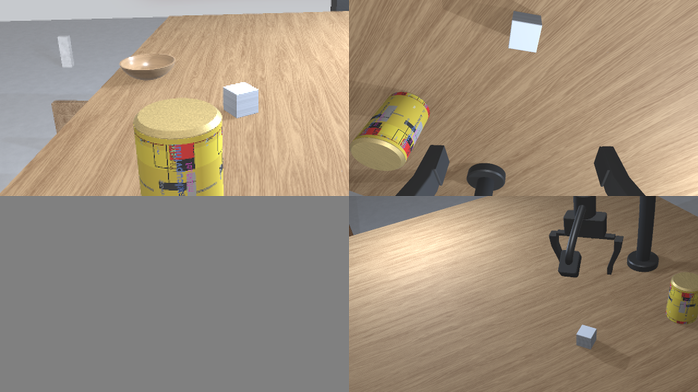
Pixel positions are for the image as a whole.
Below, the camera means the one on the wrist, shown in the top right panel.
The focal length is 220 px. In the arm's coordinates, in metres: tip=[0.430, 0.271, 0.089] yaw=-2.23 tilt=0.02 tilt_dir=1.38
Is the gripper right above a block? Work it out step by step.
Block: pixel (525, 31)
Spot straight below the gripper: (525, 35)
Error right in the image: about 0.000 m
Error up in the image: about 0.005 m
Image right, in the arm's axes = (cos(yaw), sin(yaw)) = (cos(-2.23), sin(-2.23)) = (-0.612, -0.790)
Image up, in the arm's axes = (-sin(yaw), cos(yaw)) = (0.790, -0.612)
Move = error right * image right + error up * image up = 0.000 * (-0.612, -0.790) + 0.005 * (0.790, -0.612) = (0.004, -0.003) m
New position = tip + move = (0.430, 0.271) + (0.004, -0.003) = (0.434, 0.268) m
Distance to move = sqrt(0.004^2 + (-0.003)^2) = 0.005 m
Lined up (within 0.02 m)? 0.005 < 0.02, so yes
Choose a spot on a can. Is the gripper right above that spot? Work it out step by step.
Can: pixel (391, 132)
Spot straight below the gripper: (525, 35)
Error right in the image: about -0.184 m
Error up in the image: about -0.123 m
Image right, in the arm's axes = (cos(yaw), sin(yaw)) = (cos(-2.23), sin(-2.23)) = (-0.612, -0.790)
Image up, in the arm's axes = (-sin(yaw), cos(yaw)) = (0.790, -0.612)
Move = error right * image right + error up * image up = -0.184 * (-0.612, -0.790) + (-0.123) * (0.790, -0.612) = (0.015, 0.221) m
New position = tip + move = (0.430, 0.271) + (0.015, 0.221) = (0.445, 0.492) m
Distance to move = sqrt(0.015^2 + 0.221^2) = 0.222 m
Lined up (within 0.02 m)? 0.222 >= 0.02, so no
